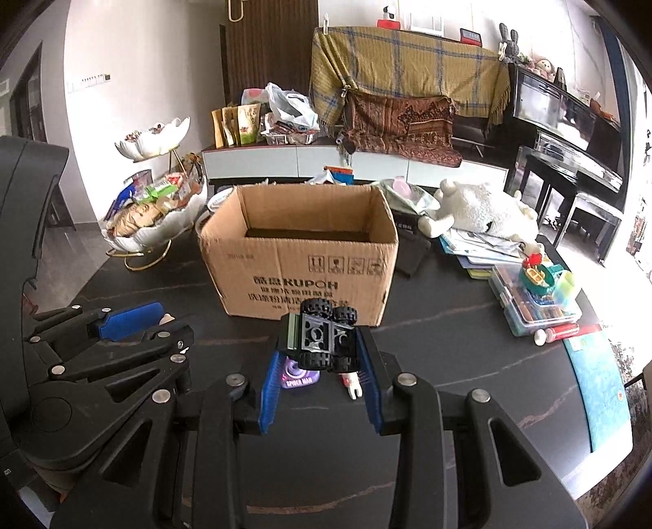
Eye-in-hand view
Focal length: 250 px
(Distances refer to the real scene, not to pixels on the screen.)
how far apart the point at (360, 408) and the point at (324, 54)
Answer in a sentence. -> The actual distance between the point at (360, 408) and the point at (324, 54) is close to 64.6 in.
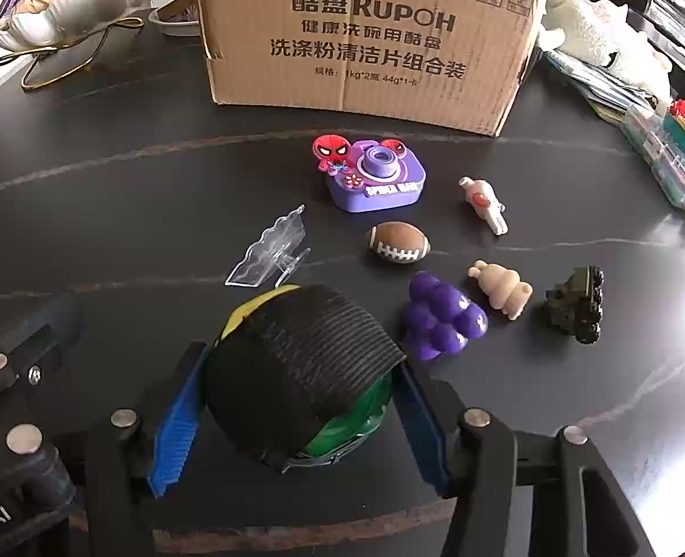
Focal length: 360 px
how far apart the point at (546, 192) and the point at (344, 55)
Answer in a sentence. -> The actual distance between the point at (546, 192) and the point at (344, 55) is close to 6.9 in.
